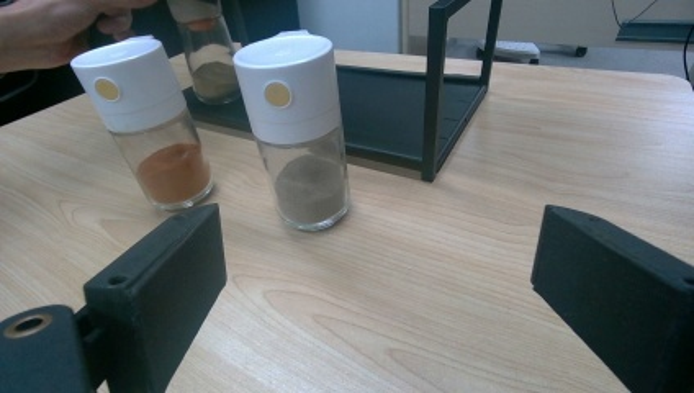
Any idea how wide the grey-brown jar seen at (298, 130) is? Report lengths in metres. That'd be about 0.057 metres.
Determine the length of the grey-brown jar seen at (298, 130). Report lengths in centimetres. Estimated 13.5 centimetres.
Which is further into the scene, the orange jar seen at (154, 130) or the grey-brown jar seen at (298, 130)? My answer is the orange jar.
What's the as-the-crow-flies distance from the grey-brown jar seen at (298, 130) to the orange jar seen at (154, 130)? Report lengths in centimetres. I'd say 12.1 centimetres.
